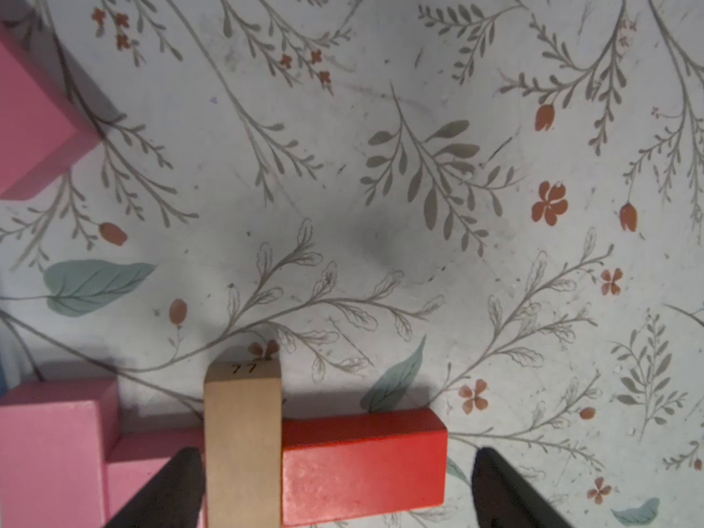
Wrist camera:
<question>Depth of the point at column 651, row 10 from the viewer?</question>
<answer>Approx. 5.8 inches</answer>
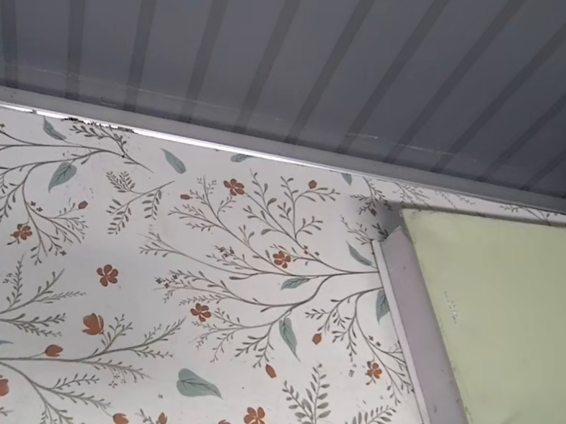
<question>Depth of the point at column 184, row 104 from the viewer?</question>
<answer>Approx. 19.0 inches</answer>
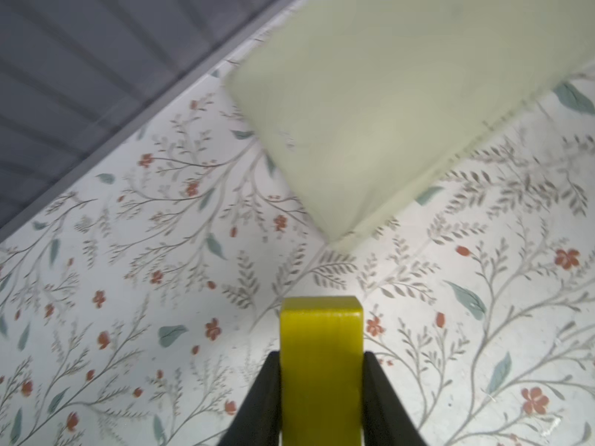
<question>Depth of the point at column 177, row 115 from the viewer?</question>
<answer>Approx. 11.6 inches</answer>
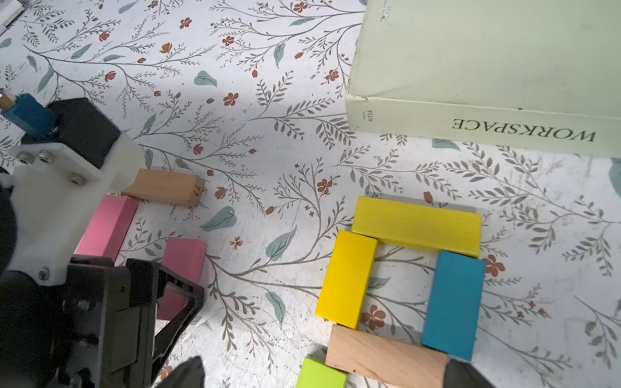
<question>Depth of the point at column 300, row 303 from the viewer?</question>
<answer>Approx. 9.1 inches</answer>
